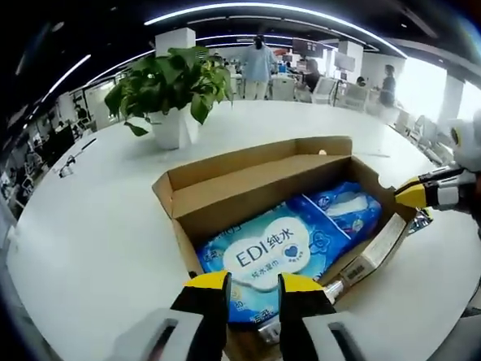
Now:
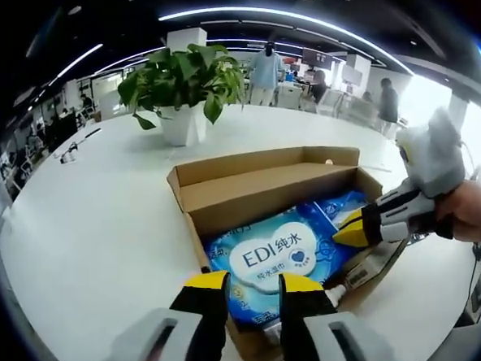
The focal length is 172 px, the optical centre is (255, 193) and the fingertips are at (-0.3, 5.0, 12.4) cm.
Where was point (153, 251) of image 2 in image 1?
[147, 257]
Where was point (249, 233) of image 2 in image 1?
[239, 233]
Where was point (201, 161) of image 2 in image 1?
[193, 163]
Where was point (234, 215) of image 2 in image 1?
[225, 215]
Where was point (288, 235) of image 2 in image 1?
[280, 231]
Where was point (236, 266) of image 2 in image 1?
[230, 267]
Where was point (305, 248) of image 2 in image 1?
[298, 242]
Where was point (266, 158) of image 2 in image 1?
[257, 154]
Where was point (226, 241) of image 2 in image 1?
[218, 243]
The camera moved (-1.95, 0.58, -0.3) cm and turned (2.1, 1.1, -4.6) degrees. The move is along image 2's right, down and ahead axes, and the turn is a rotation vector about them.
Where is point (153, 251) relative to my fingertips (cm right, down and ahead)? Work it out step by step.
Match in image 1: (147, 257)
Lens distortion: too large to triangulate
Depth: about 21.2 cm
Right of the camera: about -15.2 cm
Down from the camera: about 8.6 cm
From the fingertips = (right, down, depth) - fingertips = (-15.2, 8.6, 21.2) - (-0.3, 5.0, 12.4) = (-14.9, 3.6, 8.8) cm
Would the fingertips close on that exact spot? no
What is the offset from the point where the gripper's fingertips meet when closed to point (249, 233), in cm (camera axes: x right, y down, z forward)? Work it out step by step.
Match in image 1: (239, 233)
Lens distortion: small
Corrected for the turn = (239, 233) rotated by (-2.1, -1.1, 4.6) degrees = (232, 238)
Parallax in x = 232 - 249 = -17 px
Pixels from centre = 232 - 255 = -23 px
Depth = (focal length * move right - pixels from centre * move ahead) / parallax = (172 * (-1.95) - (-23) * (-0.3)) / (-17) = (-335.4 - 6.9) / (-17) = -342.3 / (-17) = 20.1 cm
Right of the camera = (x - centre x) * depth / focal length = (249 - 255) * 20.1 / 172 = -0.7 cm
Down from the camera = (y - centre y) * depth / focal length = (233 - 193) * 20.1 / 172 = 4.7 cm
From the fingertips = (right, down, depth) - fingertips = (-0.7, 4.7, 20.1) - (-0.3, 5.0, 12.4) = (-0.4, -0.3, 7.7) cm
Would the fingertips close on that exact spot? no
